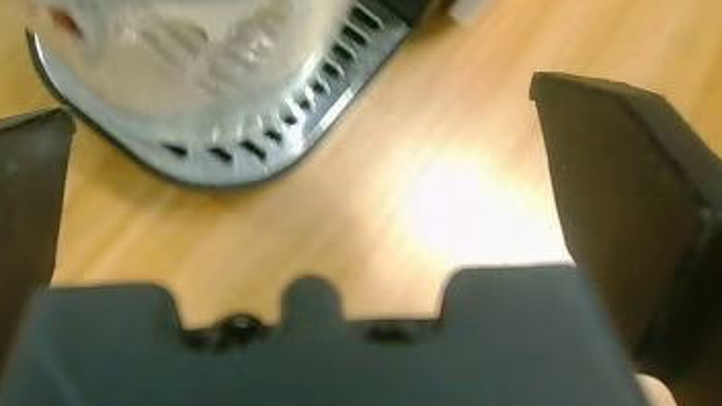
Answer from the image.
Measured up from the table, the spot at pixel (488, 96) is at 0 cm.
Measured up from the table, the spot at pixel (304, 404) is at 12 cm.
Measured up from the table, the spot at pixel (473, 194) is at 0 cm.
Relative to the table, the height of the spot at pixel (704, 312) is 10 cm.
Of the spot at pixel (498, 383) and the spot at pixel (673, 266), the spot at pixel (673, 266) is lower.
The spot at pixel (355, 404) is 12 cm above the table.
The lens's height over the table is 17 cm.
